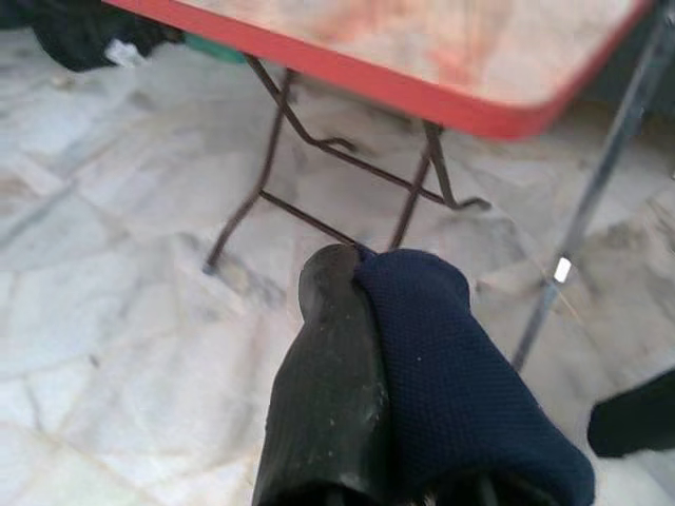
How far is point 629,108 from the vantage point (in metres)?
0.46

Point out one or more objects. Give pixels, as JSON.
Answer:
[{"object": "navy garment", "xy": [452, 391]}]

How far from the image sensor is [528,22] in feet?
0.75

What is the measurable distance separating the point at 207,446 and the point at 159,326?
0.940 ft

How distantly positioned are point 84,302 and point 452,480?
3.544 feet

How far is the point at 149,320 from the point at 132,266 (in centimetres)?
17.4

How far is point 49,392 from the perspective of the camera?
839 mm

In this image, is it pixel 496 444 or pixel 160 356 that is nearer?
pixel 496 444

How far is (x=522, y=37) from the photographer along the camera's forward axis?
0.707 feet

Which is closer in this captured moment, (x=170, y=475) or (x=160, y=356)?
(x=170, y=475)

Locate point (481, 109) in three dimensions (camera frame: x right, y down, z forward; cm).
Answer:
(5.7, -5.7, 17.1)

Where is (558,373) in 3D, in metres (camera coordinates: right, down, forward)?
(0.442, 0.244, 0.861)

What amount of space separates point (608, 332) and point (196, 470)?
87.5cm

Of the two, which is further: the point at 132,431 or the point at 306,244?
the point at 306,244

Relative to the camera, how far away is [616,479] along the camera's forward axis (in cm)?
74.3

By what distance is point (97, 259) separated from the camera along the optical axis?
1052 millimetres

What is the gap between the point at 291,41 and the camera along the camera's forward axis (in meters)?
0.21

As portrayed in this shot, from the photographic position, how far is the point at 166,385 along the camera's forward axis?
85.5 centimetres
